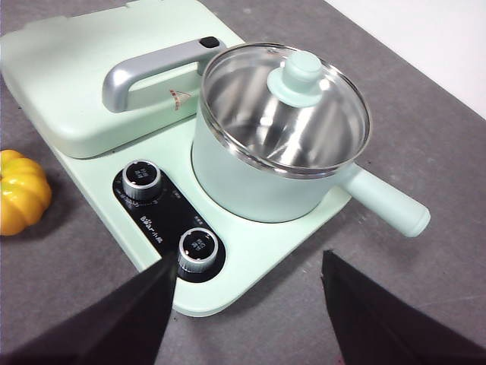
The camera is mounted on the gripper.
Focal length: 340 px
Question: Reading the picture upward from its lower edge, which comes last, the lid located at (281, 87) or the yellow pumpkin located at (26, 189)?
a: the yellow pumpkin
b: the lid
Answer: b

Question: If something were placed exactly halfway between the yellow pumpkin located at (26, 189) and the lid located at (281, 87), would it appear to the left of the yellow pumpkin located at (26, 189)?
a: no
b: yes
Answer: a

Question: Which side of the lid located at (281, 87), right or left, should a spoon go if it must sit between the lid located at (281, 87) and the yellow pumpkin located at (26, 189) in the picture?
a: right
b: left
Answer: b

Question: If this photo were flipped upside down, would the yellow pumpkin located at (26, 189) appear below the lid located at (281, 87)?
a: no
b: yes
Answer: a

